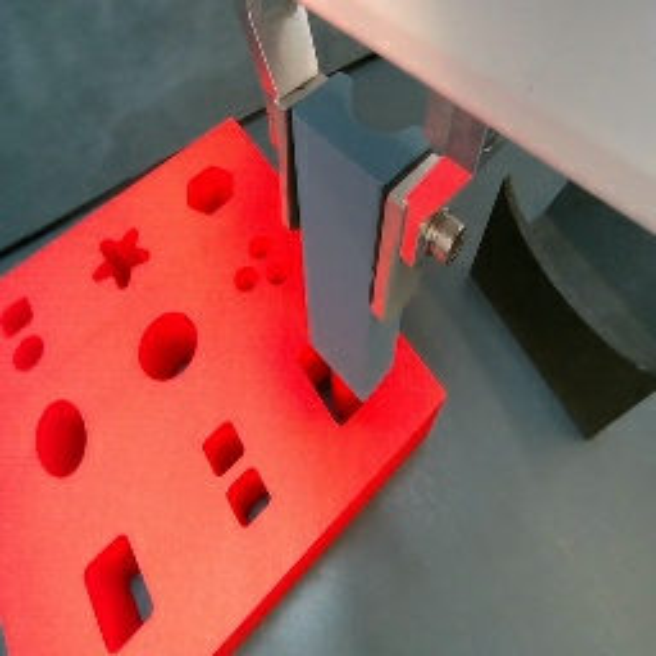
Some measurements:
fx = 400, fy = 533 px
<question>Estimate depth: pixel x=249, y=283. In cm, please. Tell me briefly.</question>
<answer>Along the camera's viewing axis, pixel x=249, y=283 is 26.6 cm out.</answer>
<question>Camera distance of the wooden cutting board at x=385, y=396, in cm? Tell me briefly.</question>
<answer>I can't see the wooden cutting board here.</answer>
